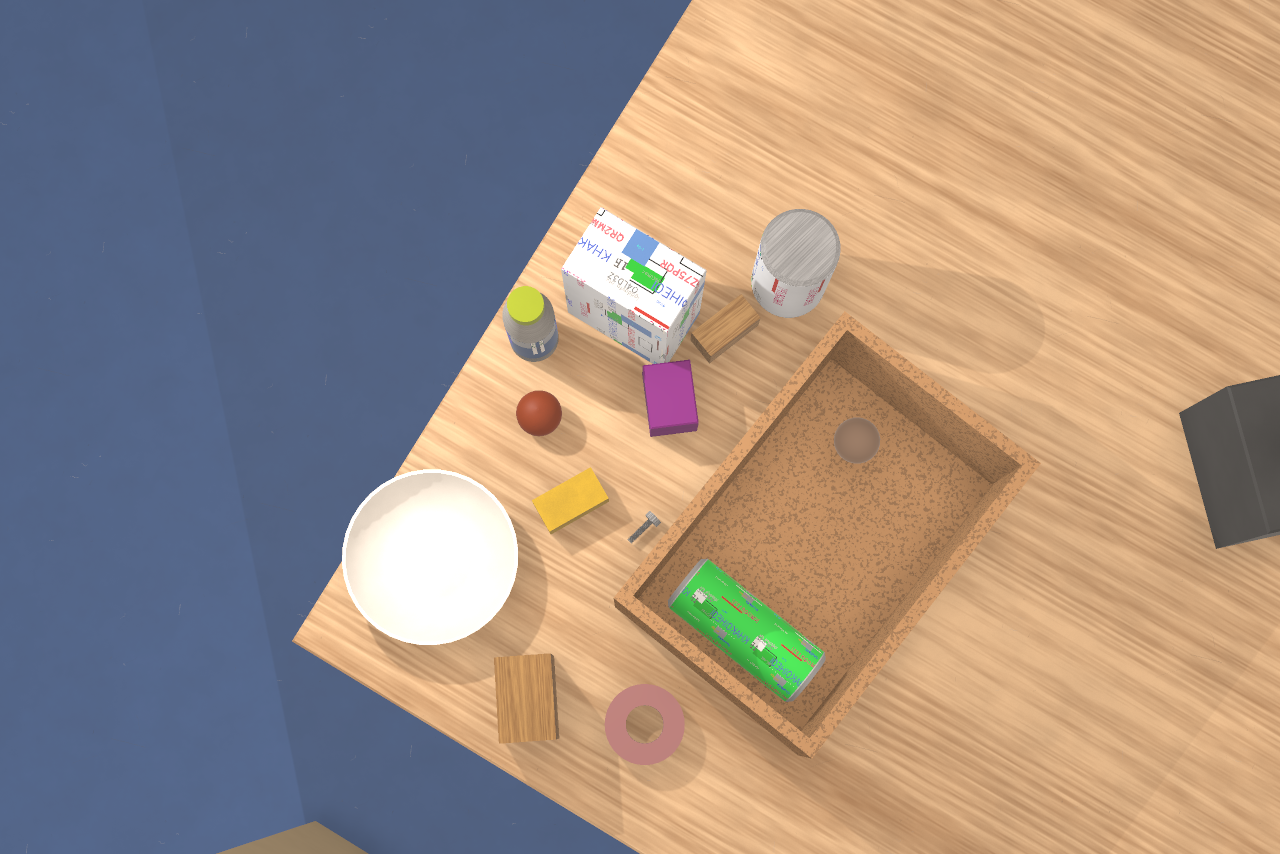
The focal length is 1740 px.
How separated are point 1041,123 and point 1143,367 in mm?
239

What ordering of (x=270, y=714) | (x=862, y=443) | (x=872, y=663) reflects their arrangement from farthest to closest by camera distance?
(x=270, y=714) → (x=862, y=443) → (x=872, y=663)

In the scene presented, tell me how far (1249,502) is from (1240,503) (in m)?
0.020

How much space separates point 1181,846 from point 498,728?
1.919ft

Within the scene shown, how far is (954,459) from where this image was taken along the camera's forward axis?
4.991ft

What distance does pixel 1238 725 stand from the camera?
1488mm

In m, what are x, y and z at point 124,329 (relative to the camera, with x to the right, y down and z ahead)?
(-0.723, -0.137, 2.443)

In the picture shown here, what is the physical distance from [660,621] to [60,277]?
140.7cm

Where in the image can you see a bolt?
(644, 527)

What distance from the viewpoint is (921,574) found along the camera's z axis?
150.5cm

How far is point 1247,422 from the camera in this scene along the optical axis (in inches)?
55.12

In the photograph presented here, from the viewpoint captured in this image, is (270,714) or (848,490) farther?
(270,714)

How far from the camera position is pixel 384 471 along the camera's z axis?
2411 mm

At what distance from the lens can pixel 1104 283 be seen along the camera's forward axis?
1.551m

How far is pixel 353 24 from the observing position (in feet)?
8.261

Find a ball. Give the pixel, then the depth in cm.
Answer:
[539, 413], 148.9 cm

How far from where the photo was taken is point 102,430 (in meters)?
2.419

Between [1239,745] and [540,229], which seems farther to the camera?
[540,229]

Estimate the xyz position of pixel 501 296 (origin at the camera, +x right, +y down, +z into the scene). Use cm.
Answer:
(-19.5, -18.4, 245.3)
